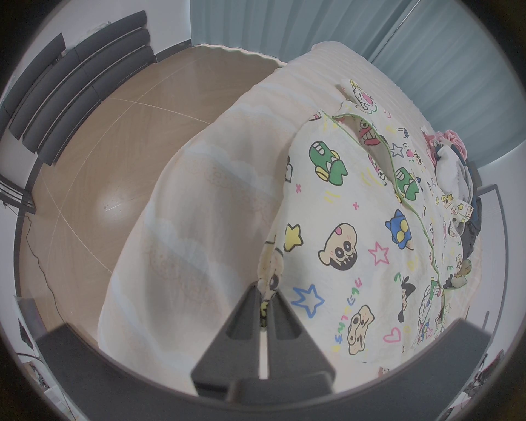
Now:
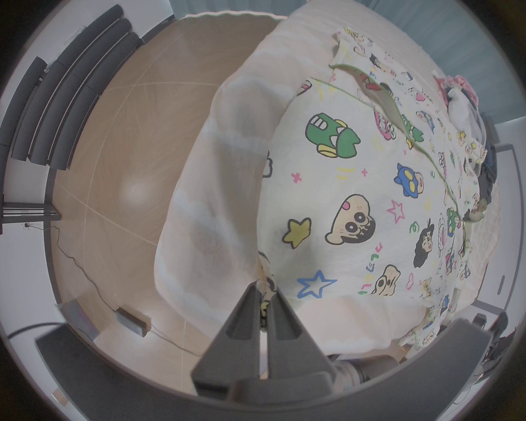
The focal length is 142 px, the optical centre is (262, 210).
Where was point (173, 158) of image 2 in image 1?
[150, 190]
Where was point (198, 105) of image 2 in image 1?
[186, 140]
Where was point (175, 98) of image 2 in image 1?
[167, 127]
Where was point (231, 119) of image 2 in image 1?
[170, 209]
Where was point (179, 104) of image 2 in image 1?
[169, 134]
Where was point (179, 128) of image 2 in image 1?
[162, 161]
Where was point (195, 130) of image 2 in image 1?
hidden
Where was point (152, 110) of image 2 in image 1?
[142, 134]
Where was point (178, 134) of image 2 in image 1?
[160, 166]
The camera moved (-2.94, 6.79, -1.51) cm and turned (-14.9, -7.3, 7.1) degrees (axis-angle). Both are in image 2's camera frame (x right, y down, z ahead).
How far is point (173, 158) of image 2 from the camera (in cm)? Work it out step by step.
Match in image 1: (150, 190)
Lens distortion: too large to triangulate
Depth by eye ≈ 53.1 cm
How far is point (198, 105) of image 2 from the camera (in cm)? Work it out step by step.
Match in image 1: (186, 140)
Lens distortion: too large to triangulate
Depth by eye ≈ 54.0 cm
